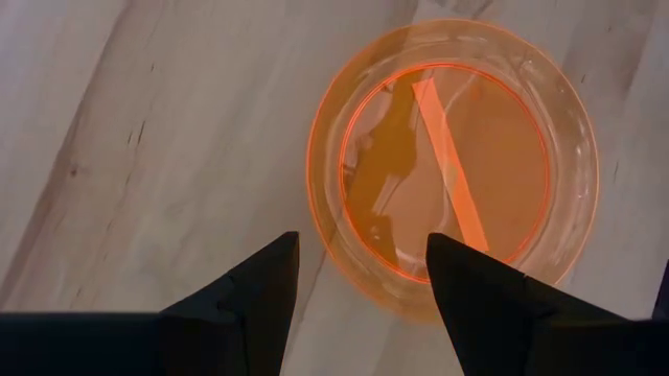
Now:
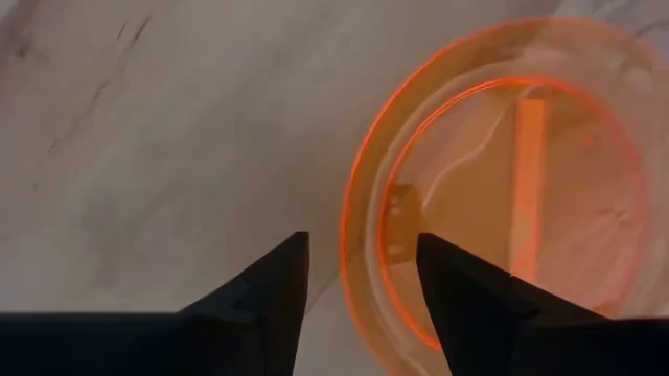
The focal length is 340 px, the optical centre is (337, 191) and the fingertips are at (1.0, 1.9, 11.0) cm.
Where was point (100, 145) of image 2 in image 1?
[139, 214]
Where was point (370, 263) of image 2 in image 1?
[347, 237]
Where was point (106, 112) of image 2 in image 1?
[135, 192]
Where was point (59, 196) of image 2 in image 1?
[123, 256]
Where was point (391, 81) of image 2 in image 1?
[315, 104]
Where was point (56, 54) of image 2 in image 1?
[94, 166]
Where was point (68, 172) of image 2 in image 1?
[124, 238]
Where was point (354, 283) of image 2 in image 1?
[341, 256]
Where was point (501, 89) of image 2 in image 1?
[396, 82]
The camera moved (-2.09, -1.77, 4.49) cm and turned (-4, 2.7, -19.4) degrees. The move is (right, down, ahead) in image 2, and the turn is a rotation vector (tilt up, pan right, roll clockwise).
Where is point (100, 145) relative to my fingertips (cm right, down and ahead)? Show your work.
In image 1: (139, 214)
Lens distortion: small
Corrected for the turn = (139, 214) rotated by (4, -2.7, 19.4) degrees = (124, 119)
Disparity in y = 119 - 145 = -26 px
Pixels from centre = 119 - 191 = -72 px
Depth = (focal length * move down - pixels from centre * move ahead) / disparity = (340 * (-1.77) - (-72) * 4.49) / (-26) = (-601.8 - (-323.28)) / (-26) = -278.52 / (-26) = 10.7 cm
Right of the camera = (x - centre x) * depth / focal length = (100 - 337) * 10.7 / 340 = -7.5 cm
Down from the camera = (y - centre y) * depth / focal length = (145 - 191) * 10.7 / 340 = -1.4 cm
Offset = (right, down, depth) - fingertips = (-7.5, -1.4, 10.7) - (1.0, 1.9, 11.0) = (-8.5, -3.3, -0.3) cm
Between the fingers? no
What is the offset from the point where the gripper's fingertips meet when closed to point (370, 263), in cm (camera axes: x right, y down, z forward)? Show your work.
In image 1: (347, 237)
Lens distortion: small
Corrected for the turn = (347, 237) rotated by (4, -2.7, 19.4) degrees = (319, 212)
Disparity in x = 319 - 370 = -51 px
Pixels from centre = 319 - 337 = -18 px
Depth = (focal length * move right - pixels from centre * move ahead) / disparity = (340 * (-2.09) - (-18) * 4.49) / (-51) = (-710.6 - (-80.82)) / (-51) = -629.78 / (-51) = 12.3 cm
Right of the camera = (x - centre x) * depth / focal length = (370 - 337) * 12.3 / 340 = 1.2 cm
Down from the camera = (y - centre y) * depth / focal length = (263 - 191) * 12.3 / 340 = 2.6 cm
Offset = (right, down, depth) - fingertips = (1.2, 2.6, 12.3) - (1.0, 1.9, 11.0) = (0.2, 0.7, 1.3) cm
Between the fingers? maybe
